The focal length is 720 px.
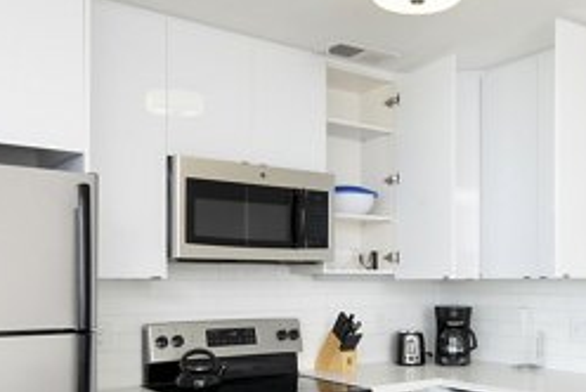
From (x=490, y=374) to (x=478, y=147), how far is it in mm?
1101

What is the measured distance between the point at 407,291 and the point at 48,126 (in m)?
2.17

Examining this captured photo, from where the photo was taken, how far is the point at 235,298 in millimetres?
3333

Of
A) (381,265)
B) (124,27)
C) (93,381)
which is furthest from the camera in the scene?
(381,265)

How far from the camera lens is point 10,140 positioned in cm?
236

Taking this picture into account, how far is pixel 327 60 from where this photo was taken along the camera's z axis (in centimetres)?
347

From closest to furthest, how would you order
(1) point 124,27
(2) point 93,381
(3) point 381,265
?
(2) point 93,381, (1) point 124,27, (3) point 381,265

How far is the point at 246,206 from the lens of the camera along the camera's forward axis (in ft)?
9.94

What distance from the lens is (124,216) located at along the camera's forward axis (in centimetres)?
281

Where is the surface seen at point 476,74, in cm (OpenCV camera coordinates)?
(91, -59, 358)

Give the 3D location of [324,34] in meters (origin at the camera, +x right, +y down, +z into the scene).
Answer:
(0.15, -0.67, 3.20)

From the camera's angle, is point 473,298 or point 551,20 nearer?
point 551,20

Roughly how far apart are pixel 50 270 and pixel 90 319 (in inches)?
7.1

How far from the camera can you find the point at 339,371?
336 centimetres

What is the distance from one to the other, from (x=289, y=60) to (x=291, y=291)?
107cm

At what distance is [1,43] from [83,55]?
0.24m

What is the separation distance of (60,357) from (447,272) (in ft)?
5.98

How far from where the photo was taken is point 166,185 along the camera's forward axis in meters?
2.92

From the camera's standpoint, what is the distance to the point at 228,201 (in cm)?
299

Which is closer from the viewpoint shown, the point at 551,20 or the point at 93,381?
the point at 93,381

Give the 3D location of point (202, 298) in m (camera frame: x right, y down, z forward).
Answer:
(-0.40, 0.47, 3.25)

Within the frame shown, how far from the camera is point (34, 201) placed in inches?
85.3
